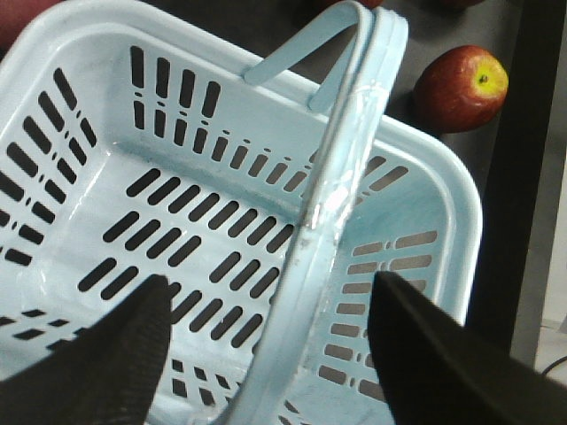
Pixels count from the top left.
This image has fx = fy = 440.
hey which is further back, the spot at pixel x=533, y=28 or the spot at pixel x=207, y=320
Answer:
the spot at pixel x=533, y=28
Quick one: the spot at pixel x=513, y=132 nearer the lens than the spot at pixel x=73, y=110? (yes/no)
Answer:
no
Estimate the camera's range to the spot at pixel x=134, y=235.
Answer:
around 35.8 centimetres
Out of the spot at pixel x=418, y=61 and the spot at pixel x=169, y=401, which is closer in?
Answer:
the spot at pixel x=169, y=401
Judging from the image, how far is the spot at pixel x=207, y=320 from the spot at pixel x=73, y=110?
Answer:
around 18.7 centimetres
